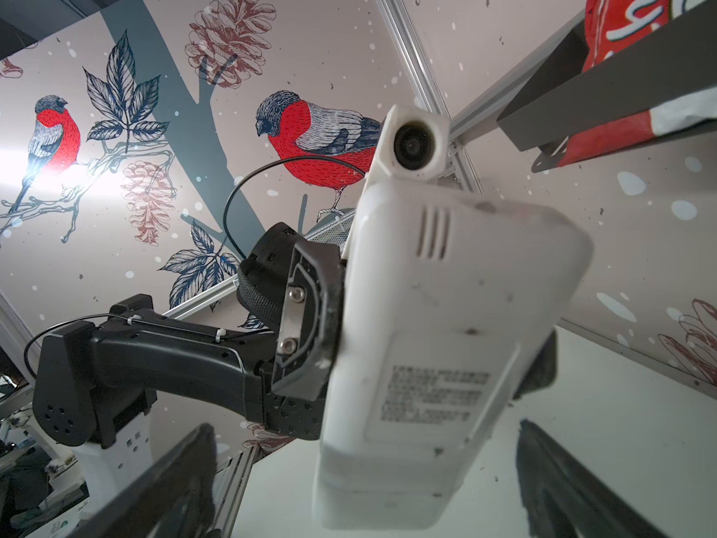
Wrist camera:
For the spot at x=68, y=115 and the spot at x=188, y=462, whose distance to the camera is larger?

That would be the spot at x=68, y=115.

What's the distance between the spot at x=77, y=80 and the spot at x=230, y=386?

My estimate is 75.2 centimetres.

Work out how far the spot at x=230, y=386 is from the camera's viewpoint.

Around 25.6 centimetres.

If I'm looking through this camera, how far away is the spot at x=271, y=472?

64.0 centimetres, roughly.

Which is farther from the spot the photo was taken from, the spot at x=377, y=43 or the spot at x=556, y=501?

The spot at x=377, y=43 sits farther back.

Let me check the distance from the spot at x=556, y=501 to the spot at x=188, y=462.

That's roughly 9.4 centimetres.

Tell me the distance from the camera to the spot at x=77, y=80.

About 63.1 centimetres.

